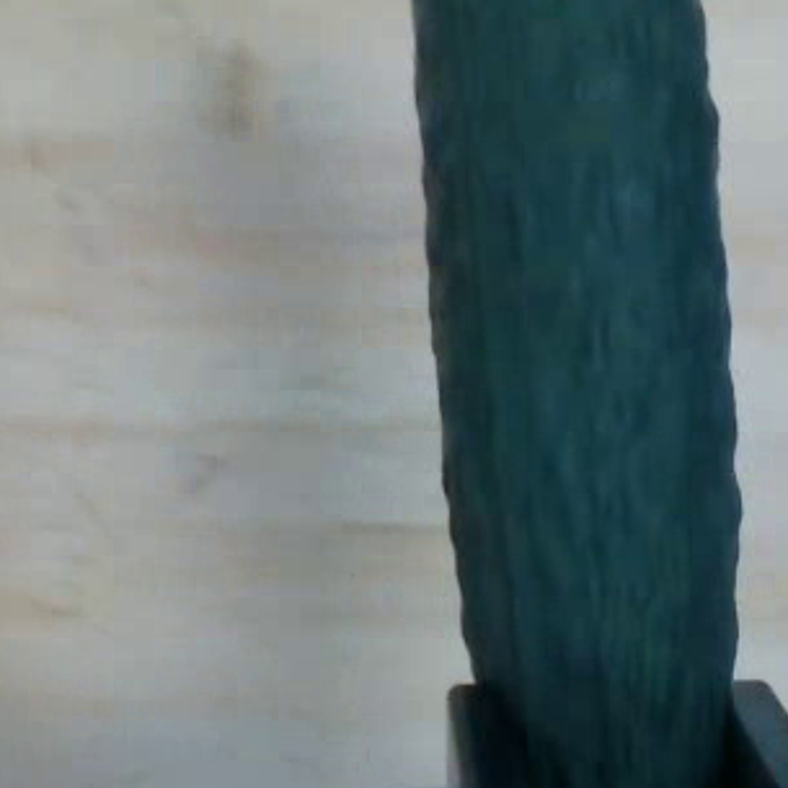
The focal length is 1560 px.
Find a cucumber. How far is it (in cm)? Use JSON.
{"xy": [564, 107], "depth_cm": 17.1}
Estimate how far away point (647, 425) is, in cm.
17.5
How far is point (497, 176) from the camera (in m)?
0.175
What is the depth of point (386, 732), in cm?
35.2
